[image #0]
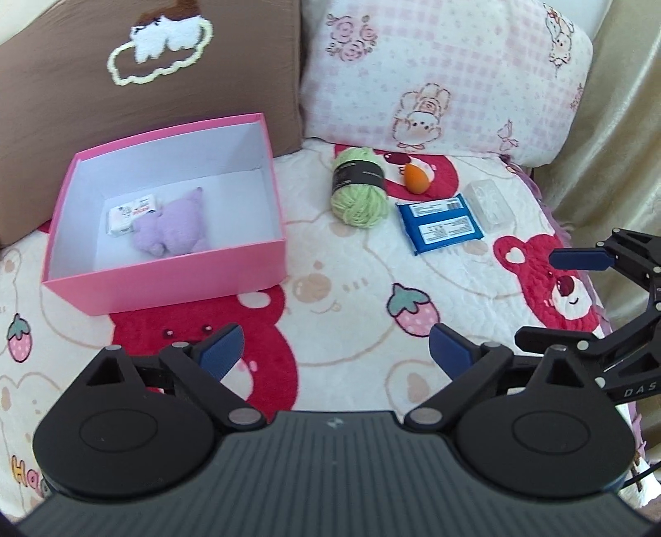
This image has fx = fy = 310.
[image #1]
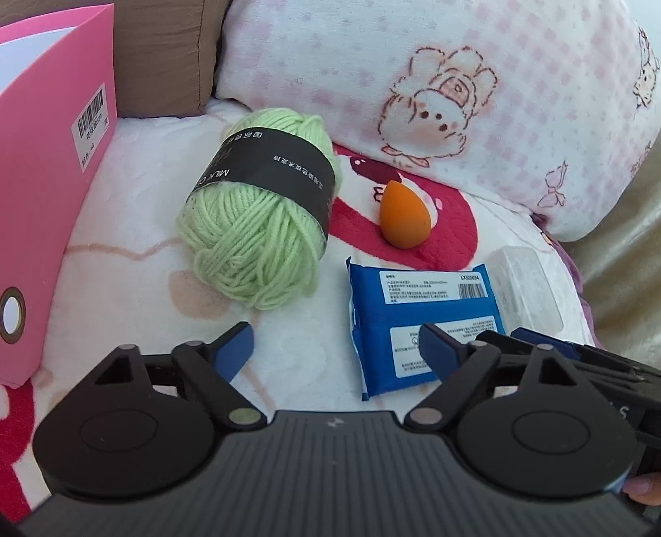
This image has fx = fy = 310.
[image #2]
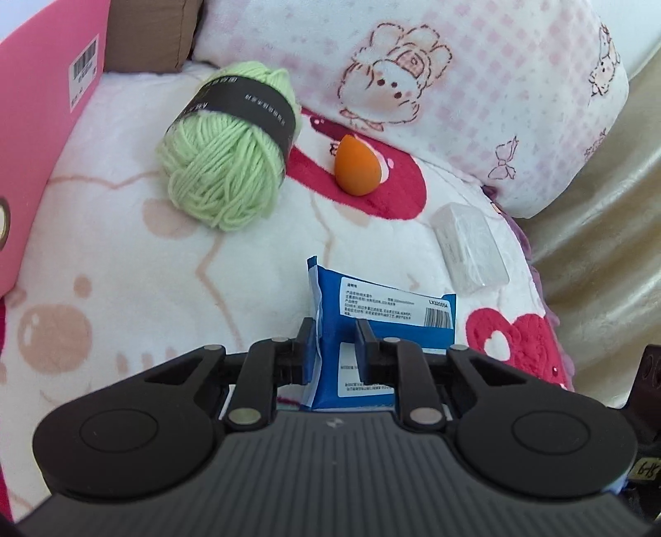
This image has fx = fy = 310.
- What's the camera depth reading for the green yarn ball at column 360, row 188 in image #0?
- ~0.388 m.
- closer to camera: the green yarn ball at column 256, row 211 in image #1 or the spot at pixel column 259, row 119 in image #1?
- The green yarn ball at column 256, row 211 in image #1.
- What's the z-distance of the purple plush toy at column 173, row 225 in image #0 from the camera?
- ~0.352 m.
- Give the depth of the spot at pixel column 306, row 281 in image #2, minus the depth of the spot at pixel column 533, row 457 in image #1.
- 0.152 m.
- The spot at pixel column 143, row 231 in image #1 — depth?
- ~0.162 m.
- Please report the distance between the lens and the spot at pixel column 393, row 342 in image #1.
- ~0.169 m.
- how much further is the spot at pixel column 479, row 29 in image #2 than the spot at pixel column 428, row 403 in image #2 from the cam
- ~0.169 m.
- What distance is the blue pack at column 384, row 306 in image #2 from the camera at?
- ~0.170 m.
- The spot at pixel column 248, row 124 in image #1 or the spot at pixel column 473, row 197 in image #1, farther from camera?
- The spot at pixel column 473, row 197 in image #1.
